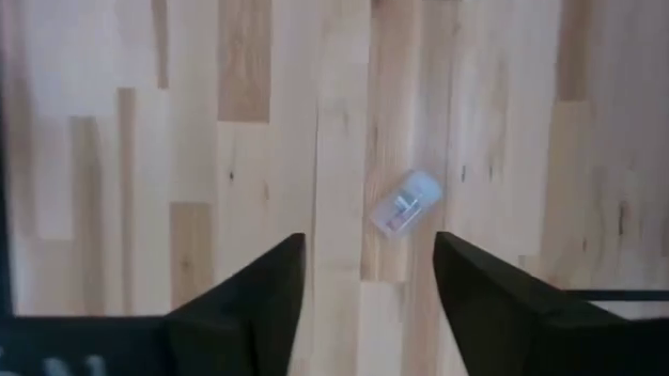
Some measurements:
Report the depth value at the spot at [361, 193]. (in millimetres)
323mm
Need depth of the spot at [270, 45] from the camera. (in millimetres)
309mm
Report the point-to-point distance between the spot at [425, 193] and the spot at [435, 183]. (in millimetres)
14mm
